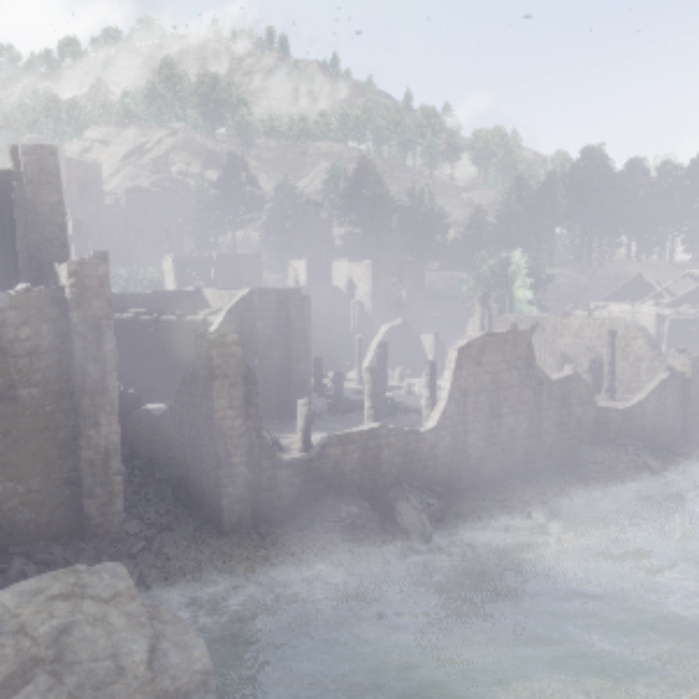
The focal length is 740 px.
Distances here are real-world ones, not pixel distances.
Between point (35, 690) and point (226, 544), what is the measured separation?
1209 cm

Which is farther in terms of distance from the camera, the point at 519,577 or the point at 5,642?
the point at 519,577

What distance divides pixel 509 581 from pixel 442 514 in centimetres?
582

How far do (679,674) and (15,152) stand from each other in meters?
26.1

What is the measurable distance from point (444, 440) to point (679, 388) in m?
17.7

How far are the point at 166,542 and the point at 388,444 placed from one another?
10.4 metres

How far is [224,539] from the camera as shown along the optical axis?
25793 mm

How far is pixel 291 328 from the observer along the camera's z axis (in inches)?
1533

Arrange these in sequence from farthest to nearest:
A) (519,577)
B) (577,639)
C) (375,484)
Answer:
(375,484)
(519,577)
(577,639)

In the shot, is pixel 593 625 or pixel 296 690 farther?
pixel 593 625

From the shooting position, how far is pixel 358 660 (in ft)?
64.7

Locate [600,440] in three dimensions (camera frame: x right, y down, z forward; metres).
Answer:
(12.51, 4.89, 39.71)

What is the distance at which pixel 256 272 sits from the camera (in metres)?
60.1

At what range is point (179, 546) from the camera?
2479 cm

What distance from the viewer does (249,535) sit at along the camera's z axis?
1041 inches

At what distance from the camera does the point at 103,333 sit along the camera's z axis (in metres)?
22.5

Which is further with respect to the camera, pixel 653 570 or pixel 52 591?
pixel 653 570

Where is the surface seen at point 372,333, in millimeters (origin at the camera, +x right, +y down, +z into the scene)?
(1607, -1029, 64839)

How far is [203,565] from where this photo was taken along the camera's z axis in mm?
23929

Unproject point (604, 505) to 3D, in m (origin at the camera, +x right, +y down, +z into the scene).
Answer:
(11.10, 7.12, 34.21)

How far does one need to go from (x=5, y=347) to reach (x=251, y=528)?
1109cm

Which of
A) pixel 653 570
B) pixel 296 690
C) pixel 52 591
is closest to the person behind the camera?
pixel 52 591

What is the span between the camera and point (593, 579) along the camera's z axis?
1043 inches
